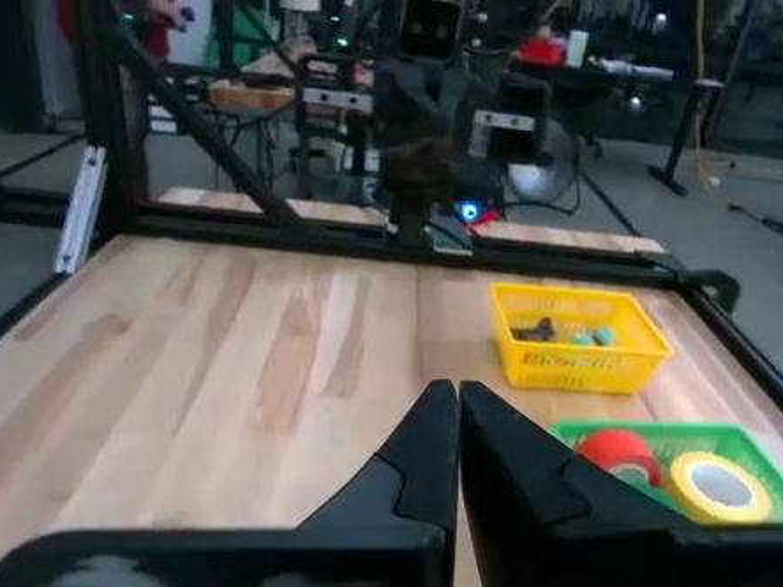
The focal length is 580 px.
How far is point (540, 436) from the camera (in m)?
0.083
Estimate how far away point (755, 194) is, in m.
4.330
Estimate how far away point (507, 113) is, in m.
0.426
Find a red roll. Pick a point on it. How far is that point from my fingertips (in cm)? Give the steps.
Where the fingertips would meet: pixel (469, 412), depth ≈ 10.9 cm
Red roll: pixel (616, 448), depth ≈ 38.0 cm
Forward = object depth - fingertip depth = 38.0 - 10.9 = 27.1 cm
Right of the fingertips ≈ 12.4 cm
Down from the fingertips ≈ 7.1 cm
Total distance = √(forward² + right² + down²) = √(27.1² + 12.4² + 7.1²) = 30.6 cm
